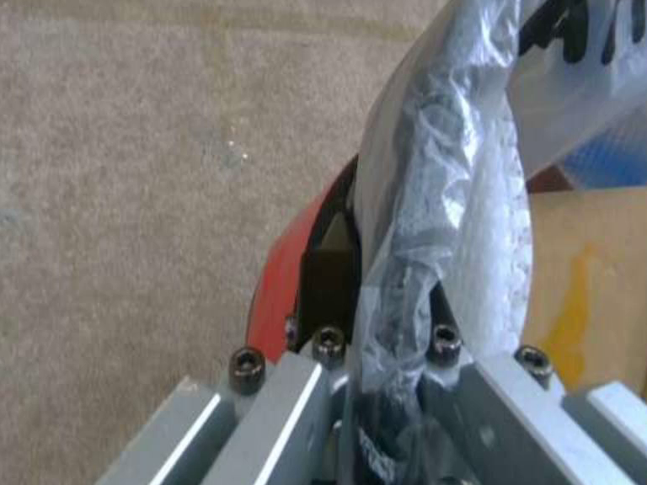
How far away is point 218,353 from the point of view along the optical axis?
43.5 cm

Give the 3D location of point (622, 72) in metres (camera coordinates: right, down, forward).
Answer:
(0.089, -0.038, 0.121)

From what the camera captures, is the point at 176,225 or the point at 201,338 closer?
the point at 201,338

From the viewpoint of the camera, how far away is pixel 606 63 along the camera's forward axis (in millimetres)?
119

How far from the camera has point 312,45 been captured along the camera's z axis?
70.4 cm

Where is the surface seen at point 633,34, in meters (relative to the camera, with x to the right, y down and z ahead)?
(0.088, -0.044, 0.116)

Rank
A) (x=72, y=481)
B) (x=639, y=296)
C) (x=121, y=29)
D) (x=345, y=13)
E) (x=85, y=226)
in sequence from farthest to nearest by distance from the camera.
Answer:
(x=345, y=13) > (x=121, y=29) > (x=85, y=226) > (x=72, y=481) > (x=639, y=296)

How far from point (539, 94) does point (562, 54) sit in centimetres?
1.1

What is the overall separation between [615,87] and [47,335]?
0.446 meters

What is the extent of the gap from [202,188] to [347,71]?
32.4 centimetres

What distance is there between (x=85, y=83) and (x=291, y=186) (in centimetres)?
27.6

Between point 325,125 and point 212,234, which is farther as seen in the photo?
point 325,125

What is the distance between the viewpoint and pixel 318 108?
0.645 meters

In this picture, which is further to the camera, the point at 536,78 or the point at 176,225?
the point at 176,225

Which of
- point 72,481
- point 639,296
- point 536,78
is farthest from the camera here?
point 72,481

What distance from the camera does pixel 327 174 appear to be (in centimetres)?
59.6

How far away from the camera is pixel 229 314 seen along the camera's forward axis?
457mm

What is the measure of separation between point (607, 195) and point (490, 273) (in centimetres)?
8.8

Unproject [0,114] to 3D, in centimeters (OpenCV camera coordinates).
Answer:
(-36.2, -10.8, 45.7)

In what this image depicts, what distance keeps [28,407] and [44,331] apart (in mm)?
53

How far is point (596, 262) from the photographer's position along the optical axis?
0.158 metres

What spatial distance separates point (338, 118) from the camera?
0.651 m

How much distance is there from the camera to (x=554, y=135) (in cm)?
13.6
